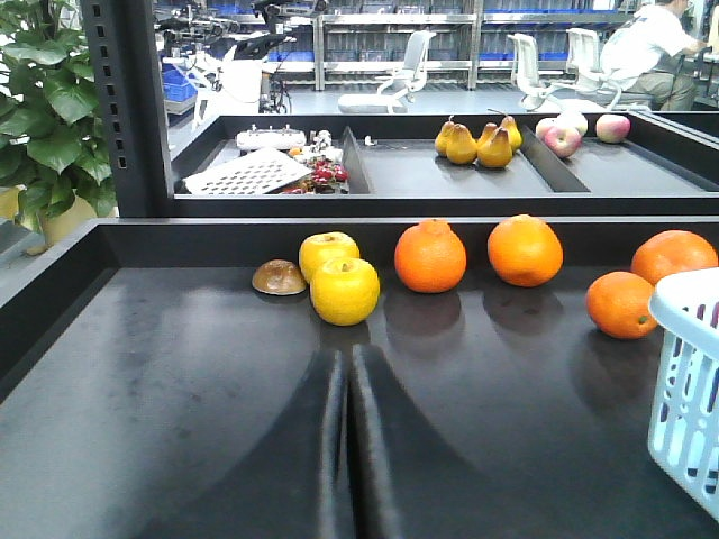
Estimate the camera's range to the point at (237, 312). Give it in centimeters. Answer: The depth is 67 centimeters.
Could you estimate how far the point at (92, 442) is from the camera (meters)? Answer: Somewhere near 0.47 meters.
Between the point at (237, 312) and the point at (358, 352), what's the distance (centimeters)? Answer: I get 58 centimeters.
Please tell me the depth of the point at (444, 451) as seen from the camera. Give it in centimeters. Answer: Around 8 centimeters.
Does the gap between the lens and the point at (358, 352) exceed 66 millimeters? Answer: yes
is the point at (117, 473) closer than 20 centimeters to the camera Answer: no
